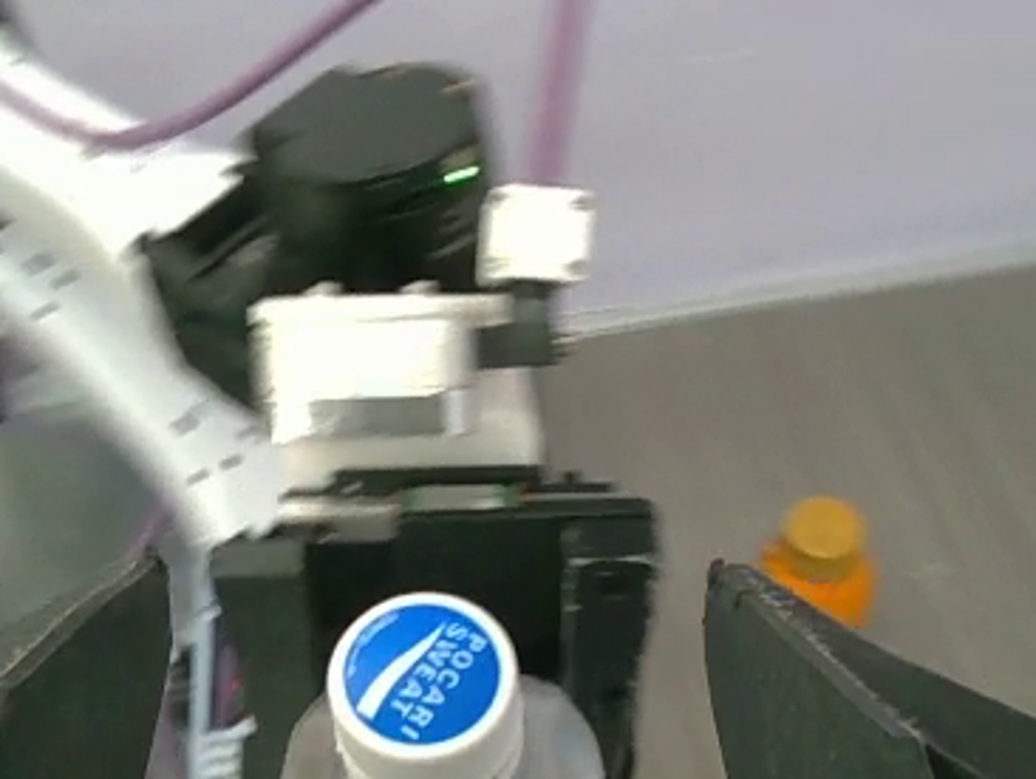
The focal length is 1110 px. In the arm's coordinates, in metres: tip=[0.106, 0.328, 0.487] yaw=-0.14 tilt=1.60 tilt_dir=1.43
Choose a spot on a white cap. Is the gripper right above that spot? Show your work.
White cap: at (426, 701)
Going straight down, the gripper lands at: (449, 671)
Offset right in the image ≈ -0.003 m
Offset up in the image ≈ -0.005 m
Image right, in the arm's axes = (cos(yaw), sin(yaw)) = (cos(-0.14), sin(-0.14)) = (0.990, -0.140)
Image up, in the arm's axes = (-sin(yaw), cos(yaw)) = (0.140, 0.990)
Move = offset right × image right + offset up × image up = -0.003 × (0.990, -0.140) + (-0.005) × (0.140, 0.990) = (-0.004, -0.005) m
New position = tip + move = (0.106, 0.328) + (-0.004, -0.005) = (0.102, 0.323) m
Length of the move = √((-0.004)² + (-0.005)²) = 0.006 m
Lined up (within 0.02 m)? 0.006 < 0.02, so yes
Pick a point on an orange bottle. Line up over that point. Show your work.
Orange bottle: at (816, 559)
Going straight down, the gripper lands at: (449, 671)
Offset right in the image ≈ 0.149 m
Offset up in the image ≈ 0.241 m
Image right, in the arm's axes = (cos(yaw), sin(yaw)) = (cos(-0.14), sin(-0.14)) = (0.990, -0.140)
Image up, in the arm's axes = (-sin(yaw), cos(yaw)) = (0.140, 0.990)
Move = offset right × image right + offset up × image up = 0.149 × (0.990, -0.140) + 0.241 × (0.140, 0.990) = (0.181, 0.218) m
New position = tip + move = (0.106, 0.328) + (0.181, 0.218) = (0.287, 0.546) m
Length of the move = √(0.181² + 0.218²) = 0.283 m
Already lined up (within 0.02 m)? 0.283 ≥ 0.02, so no
